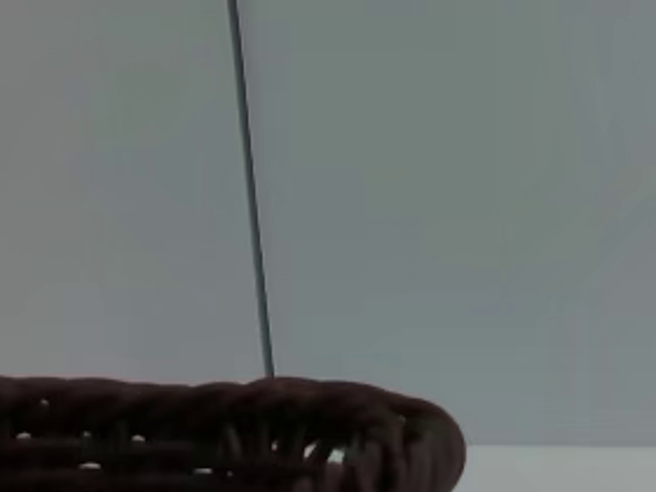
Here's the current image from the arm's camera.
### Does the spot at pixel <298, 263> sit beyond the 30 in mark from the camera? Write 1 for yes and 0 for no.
0

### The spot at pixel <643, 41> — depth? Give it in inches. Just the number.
20.7

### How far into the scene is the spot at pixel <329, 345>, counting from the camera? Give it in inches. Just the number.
23.6

